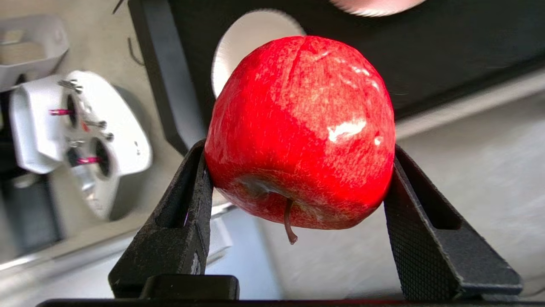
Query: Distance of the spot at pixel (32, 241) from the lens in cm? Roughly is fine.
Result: Close to 55cm.
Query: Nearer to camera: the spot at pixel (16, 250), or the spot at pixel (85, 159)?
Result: Looks like the spot at pixel (85, 159).
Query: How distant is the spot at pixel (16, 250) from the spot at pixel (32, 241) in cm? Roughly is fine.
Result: Around 7cm.
